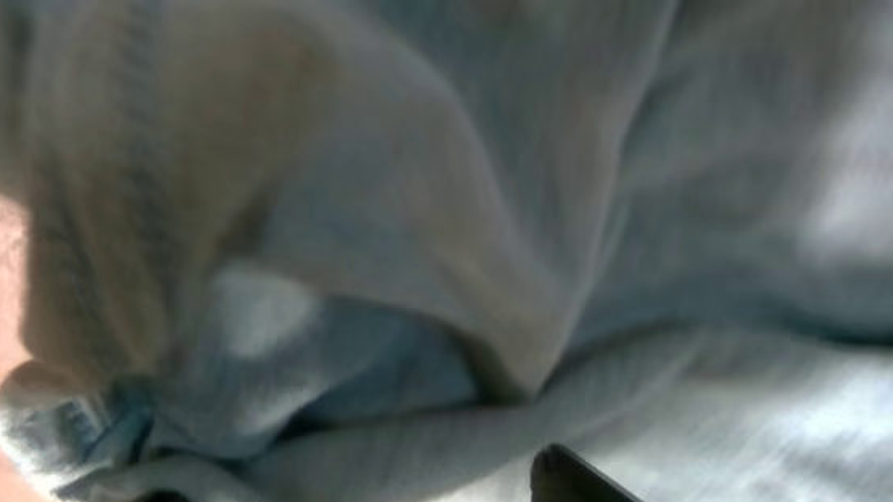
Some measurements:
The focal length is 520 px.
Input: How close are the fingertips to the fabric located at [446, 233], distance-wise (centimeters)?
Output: I estimate 4.9 centimeters.
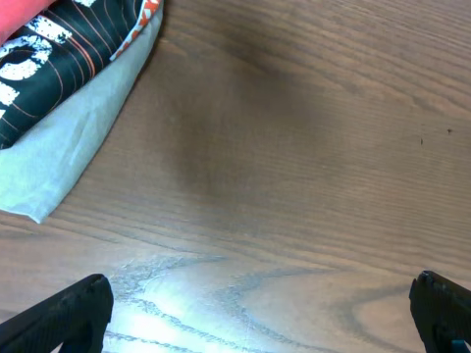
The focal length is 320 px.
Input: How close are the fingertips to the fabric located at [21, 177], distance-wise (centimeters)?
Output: I estimate 23.4 centimeters.
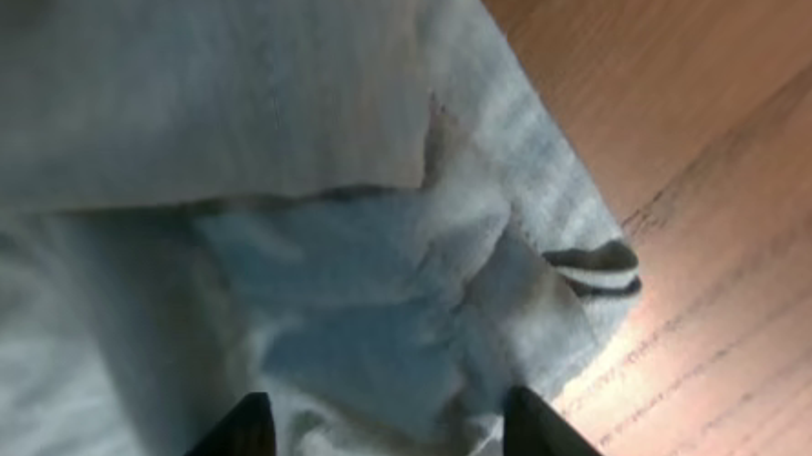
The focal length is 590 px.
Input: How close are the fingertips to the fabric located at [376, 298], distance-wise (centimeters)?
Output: I estimate 2.6 centimeters.
